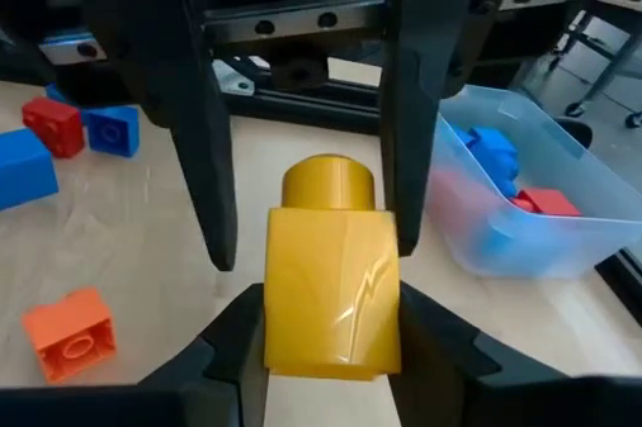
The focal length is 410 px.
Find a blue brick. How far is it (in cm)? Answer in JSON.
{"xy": [111, 121], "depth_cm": 29.2}
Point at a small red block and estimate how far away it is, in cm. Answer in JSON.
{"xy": [52, 119], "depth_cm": 27.3}
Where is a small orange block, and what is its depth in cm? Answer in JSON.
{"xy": [69, 325], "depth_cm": 17.3}
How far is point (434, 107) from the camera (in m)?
0.11
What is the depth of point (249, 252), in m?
0.27
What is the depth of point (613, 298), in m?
0.32
